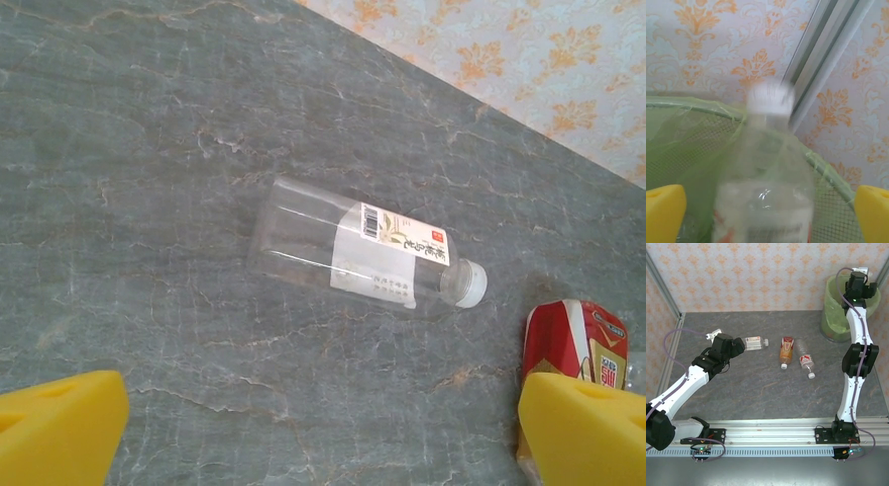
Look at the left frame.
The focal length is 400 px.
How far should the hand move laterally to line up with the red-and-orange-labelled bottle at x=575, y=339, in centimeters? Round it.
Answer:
For the red-and-orange-labelled bottle at x=575, y=339: 21 centimeters to the right.
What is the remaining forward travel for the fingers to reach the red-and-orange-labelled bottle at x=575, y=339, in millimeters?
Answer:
Looks like 189 millimeters.
